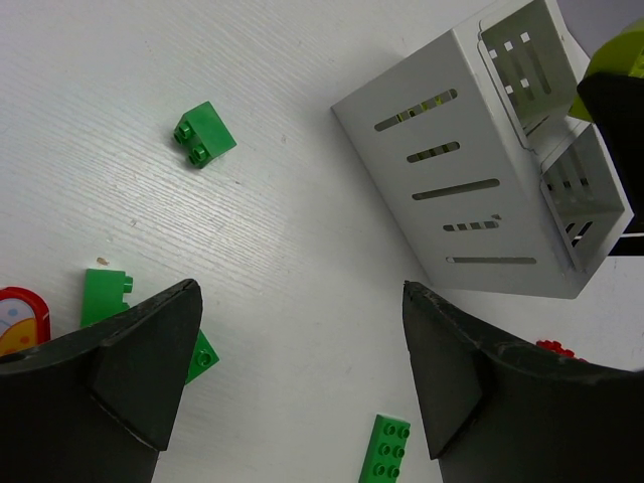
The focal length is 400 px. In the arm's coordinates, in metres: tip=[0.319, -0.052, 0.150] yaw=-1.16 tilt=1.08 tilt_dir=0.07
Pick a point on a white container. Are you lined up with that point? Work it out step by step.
White container: pixel (499, 186)
Where the gripper would land if lowered vertically: (200, 286)
Gap right in the picture ≈ 0.153 m
Gap up in the picture ≈ 0.063 m
Picture right, in the arm's axes = (cos(yaw), sin(yaw)) = (cos(-1.16), sin(-1.16)) = (0.399, -0.917)
Picture up, in the arm's axes = (-sin(yaw), cos(yaw)) = (0.917, 0.399)
Move = gap right × picture right + gap up × picture up = 0.153 × (0.399, -0.917) + 0.063 × (0.917, 0.399) = (0.119, -0.115) m
New position = tip + move = (0.319, -0.052) + (0.119, -0.115) = (0.438, -0.167) m
Distance to move = √(0.119² + (-0.115)²) = 0.165 m
Lined up (within 0.02 m)? 0.165 ≥ 0.02, so no
